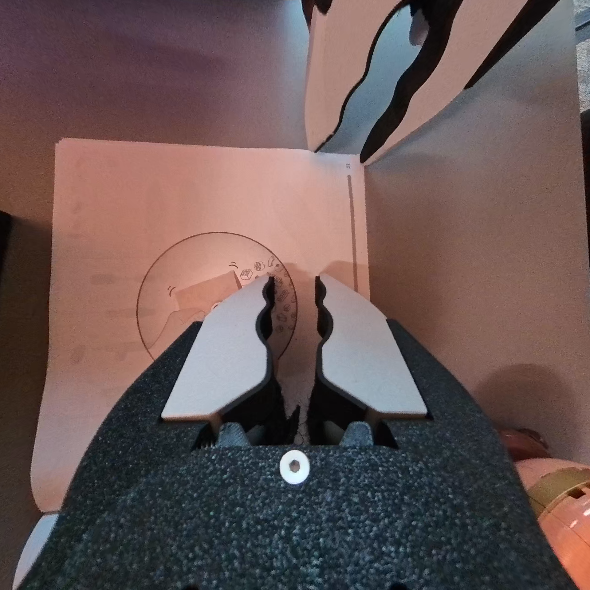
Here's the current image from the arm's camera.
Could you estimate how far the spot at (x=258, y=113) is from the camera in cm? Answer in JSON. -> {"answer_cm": 15.4}
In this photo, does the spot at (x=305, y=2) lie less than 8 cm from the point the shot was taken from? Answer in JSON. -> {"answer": false}
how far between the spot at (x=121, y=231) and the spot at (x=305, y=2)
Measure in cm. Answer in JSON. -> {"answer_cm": 14.5}
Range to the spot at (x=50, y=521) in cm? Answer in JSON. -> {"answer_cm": 12.1}
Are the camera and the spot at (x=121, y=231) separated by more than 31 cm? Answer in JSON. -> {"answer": false}
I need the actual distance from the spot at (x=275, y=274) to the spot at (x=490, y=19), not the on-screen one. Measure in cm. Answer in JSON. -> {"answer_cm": 14.0}
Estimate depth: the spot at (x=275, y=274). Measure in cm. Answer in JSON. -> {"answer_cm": 14.9}
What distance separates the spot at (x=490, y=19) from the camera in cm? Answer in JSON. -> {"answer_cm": 9.7}
